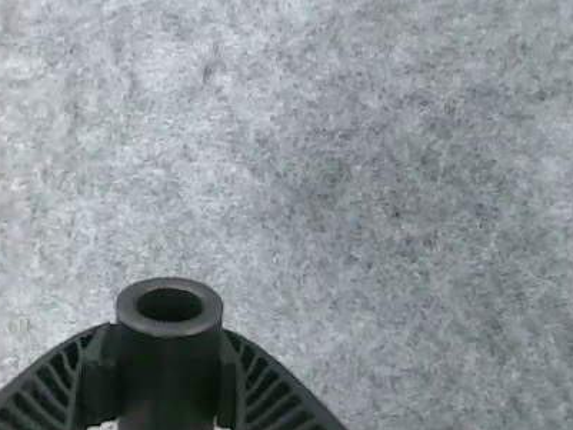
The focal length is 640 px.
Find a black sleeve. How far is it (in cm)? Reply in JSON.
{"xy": [165, 400], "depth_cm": 11.9}
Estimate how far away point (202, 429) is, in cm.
12.6
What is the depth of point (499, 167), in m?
0.200
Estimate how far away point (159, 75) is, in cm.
23.2
